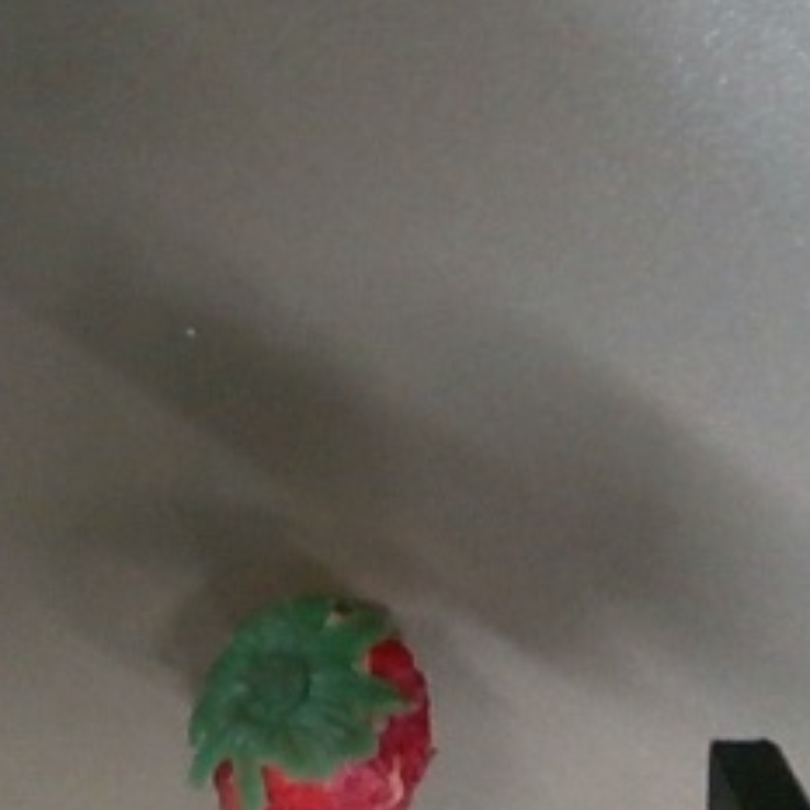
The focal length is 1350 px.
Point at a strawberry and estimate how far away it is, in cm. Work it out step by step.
Pixel: (311, 724)
Opposite edges: (210, 671), (422, 769)
Size in the image = √((422 − 210)² + (769 − 671)²) = 234 px
Physical size ≈ 3.0 cm
Depth = focal length × physical size ÷ size in the image = 1350 × 3.0 ÷ 234 = 17.3 cm
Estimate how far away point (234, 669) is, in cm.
17.5
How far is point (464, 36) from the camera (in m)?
0.159
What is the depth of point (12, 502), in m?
0.181
